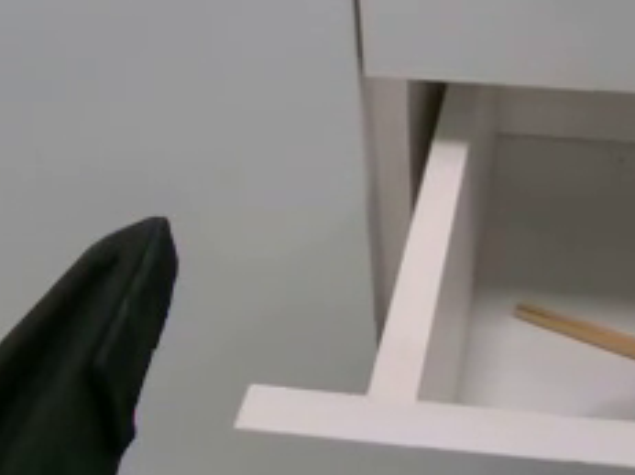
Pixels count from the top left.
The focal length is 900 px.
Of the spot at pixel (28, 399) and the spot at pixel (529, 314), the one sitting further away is the spot at pixel (529, 314).
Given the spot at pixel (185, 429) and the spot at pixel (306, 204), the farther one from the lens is the spot at pixel (185, 429).
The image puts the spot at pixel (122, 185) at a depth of 18.9 inches.
